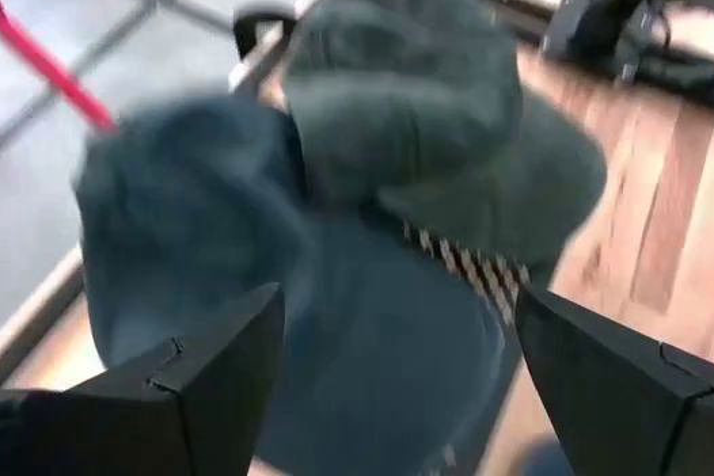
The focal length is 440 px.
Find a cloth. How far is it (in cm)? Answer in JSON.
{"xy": [205, 227], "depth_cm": 19.6}
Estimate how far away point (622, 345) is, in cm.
7.3
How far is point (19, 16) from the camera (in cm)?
189.9
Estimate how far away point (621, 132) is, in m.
0.55
